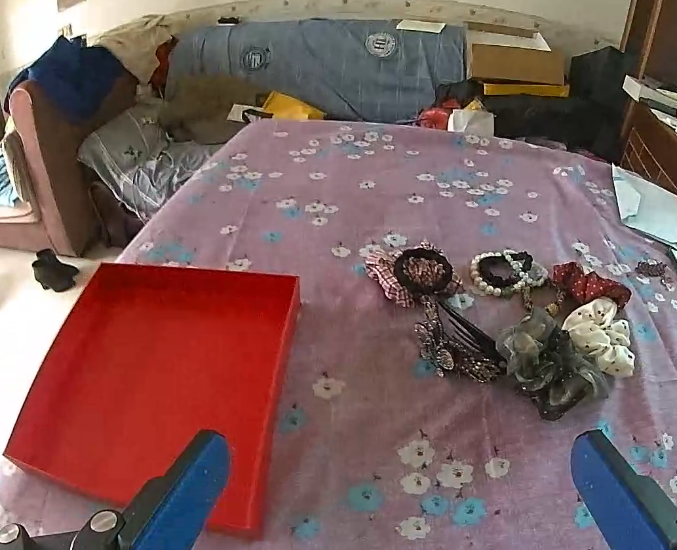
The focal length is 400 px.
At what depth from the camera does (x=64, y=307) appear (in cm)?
150.1

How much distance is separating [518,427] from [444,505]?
0.093m

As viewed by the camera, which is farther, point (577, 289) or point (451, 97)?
point (451, 97)

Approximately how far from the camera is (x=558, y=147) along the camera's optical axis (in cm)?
117.9

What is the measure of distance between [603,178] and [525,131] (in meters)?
0.652

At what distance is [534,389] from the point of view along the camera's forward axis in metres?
0.287

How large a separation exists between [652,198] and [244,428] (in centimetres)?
74.9

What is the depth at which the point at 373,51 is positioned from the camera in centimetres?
150.6

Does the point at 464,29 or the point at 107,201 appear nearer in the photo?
the point at 464,29

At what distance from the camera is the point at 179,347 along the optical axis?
1.163 feet

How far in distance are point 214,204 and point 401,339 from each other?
33.7 cm

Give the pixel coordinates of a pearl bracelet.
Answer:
(507, 275)

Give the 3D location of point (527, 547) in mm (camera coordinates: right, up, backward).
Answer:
(127, -192, -213)

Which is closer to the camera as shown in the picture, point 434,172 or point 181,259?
point 181,259

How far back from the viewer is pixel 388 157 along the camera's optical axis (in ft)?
2.138

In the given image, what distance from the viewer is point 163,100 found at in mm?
1747

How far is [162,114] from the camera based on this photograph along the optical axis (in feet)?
5.495

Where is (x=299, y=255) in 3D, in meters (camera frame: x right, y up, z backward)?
(-0.044, 0.022, -0.461)
